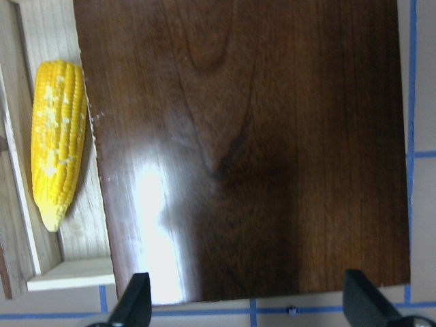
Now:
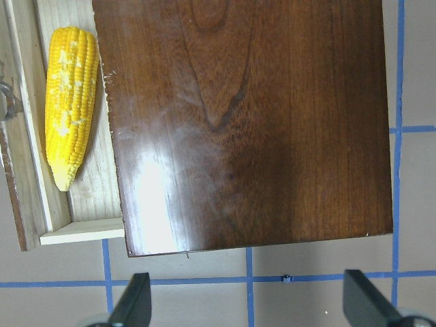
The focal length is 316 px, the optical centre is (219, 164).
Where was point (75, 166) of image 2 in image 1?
[64, 206]
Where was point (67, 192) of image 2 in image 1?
[57, 231]
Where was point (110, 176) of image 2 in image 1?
[103, 214]
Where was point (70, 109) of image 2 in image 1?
[57, 148]
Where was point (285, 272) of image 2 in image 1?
[290, 303]
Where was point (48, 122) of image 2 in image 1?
[34, 161]
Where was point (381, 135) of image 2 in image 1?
[398, 179]
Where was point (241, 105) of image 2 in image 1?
[242, 149]
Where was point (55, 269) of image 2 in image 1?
[49, 301]
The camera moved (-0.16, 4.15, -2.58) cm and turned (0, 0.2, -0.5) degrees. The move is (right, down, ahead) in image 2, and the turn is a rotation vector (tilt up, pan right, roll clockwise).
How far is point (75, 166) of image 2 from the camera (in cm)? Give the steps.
Match in image 1: (64, 206)
Lens distortion: small
With the camera's turn undone = (64, 206) rotated by (0, -0.2, 0.5) degrees = (62, 205)
Shift in y = 205 − 166 = 39 px
Pixels from centre = 205 − 164 = 41 px
Depth = (focal length × move down − pixels from centre × move ahead) ÷ shift = (316 × 4.15 − 41 × (-2.58)) ÷ 39 = (1311.4 − (-105.78)) ÷ 39 = 1417.18 ÷ 39 = 36.3 cm
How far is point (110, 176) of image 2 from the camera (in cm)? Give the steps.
Match in image 1: (103, 214)
Lens distortion: small
With the camera's turn undone = (103, 214) rotated by (0, -0.2, 0.5) degrees = (101, 213)
Shift in y = 213 − 176 = 37 px
Pixels from centre = 213 − 164 = 49 px
Depth = (focal length × move down − pixels from centre × move ahead) ÷ shift = (316 × 4.15 − 49 × (-2.58)) ÷ 37 = (1311.4 − (-126.42)) ÷ 37 = 1437.82 ÷ 37 = 38.9 cm
